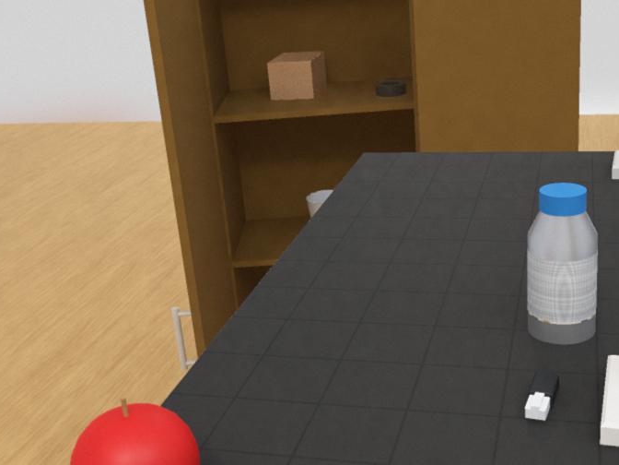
How far is the plug at (542, 394) from where the picture was taken in metres? A rough figure will do.

0.51

Is it more than 0.3 m from the camera to the bottle at (562, 267)?

Yes.

How far away from the viewer does point (607, 188) sit in metres? A rough figure will do.

0.87

How far off is point (122, 411) from whoever took this picture in metres? A rough figure will do.

0.45

Need the farther of point (128, 331) and point (523, 293) from the camera.

point (128, 331)

